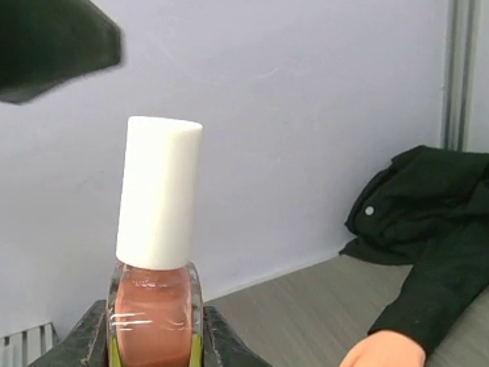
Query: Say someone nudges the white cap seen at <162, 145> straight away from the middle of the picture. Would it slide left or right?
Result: Left
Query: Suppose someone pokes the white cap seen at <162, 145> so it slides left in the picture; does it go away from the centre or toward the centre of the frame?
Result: Away from the centre
